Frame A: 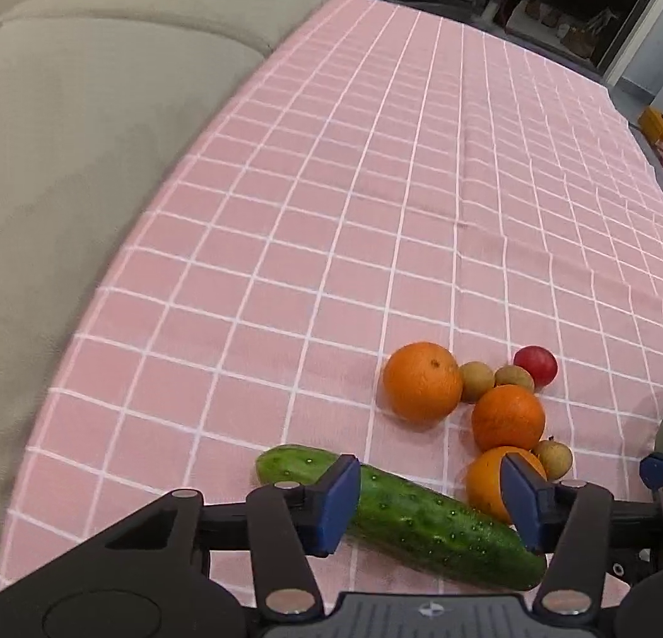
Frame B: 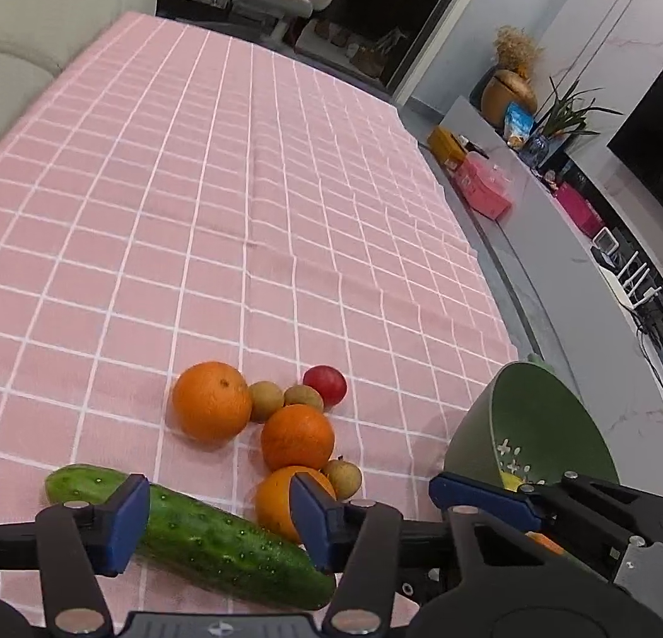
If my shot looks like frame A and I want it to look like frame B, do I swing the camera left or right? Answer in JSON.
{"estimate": "right"}

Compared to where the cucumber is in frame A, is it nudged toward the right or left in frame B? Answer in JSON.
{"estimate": "left"}

